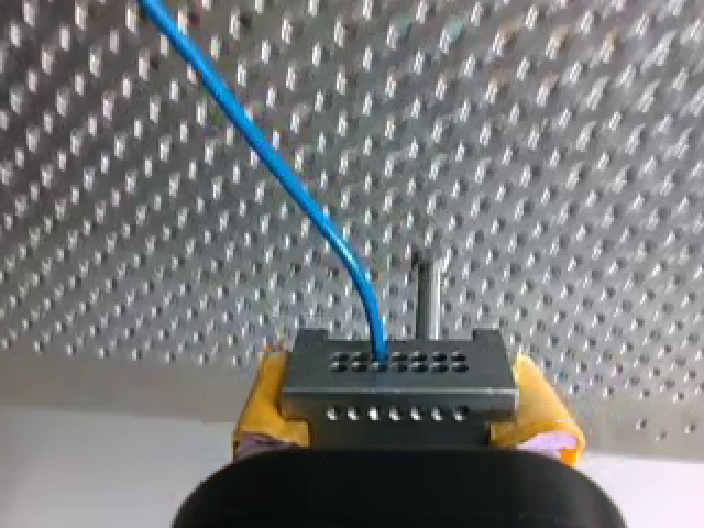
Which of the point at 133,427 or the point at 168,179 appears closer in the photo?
the point at 168,179

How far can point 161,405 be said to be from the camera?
0.44 metres

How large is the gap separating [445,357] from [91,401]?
1.253ft

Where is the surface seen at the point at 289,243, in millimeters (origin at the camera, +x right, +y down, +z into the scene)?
(-31, -10, 335)

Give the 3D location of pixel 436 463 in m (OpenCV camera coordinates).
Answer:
(0.010, 0.024, 0.080)

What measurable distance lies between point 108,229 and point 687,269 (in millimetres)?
285

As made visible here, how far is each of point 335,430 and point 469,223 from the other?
0.21m

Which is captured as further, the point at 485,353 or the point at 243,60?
the point at 243,60

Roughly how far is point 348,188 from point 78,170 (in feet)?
0.41

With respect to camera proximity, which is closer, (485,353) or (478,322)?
(485,353)

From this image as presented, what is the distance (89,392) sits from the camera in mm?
440

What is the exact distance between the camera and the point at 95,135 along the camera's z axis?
302mm

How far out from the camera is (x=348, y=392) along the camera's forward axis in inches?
4.50

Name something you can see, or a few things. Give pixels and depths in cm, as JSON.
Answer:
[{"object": "connector", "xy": [399, 368], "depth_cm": 12.1}]

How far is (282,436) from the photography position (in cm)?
11.4

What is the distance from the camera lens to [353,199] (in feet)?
1.02

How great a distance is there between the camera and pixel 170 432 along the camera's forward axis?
81.8cm

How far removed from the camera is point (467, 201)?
0.30 meters
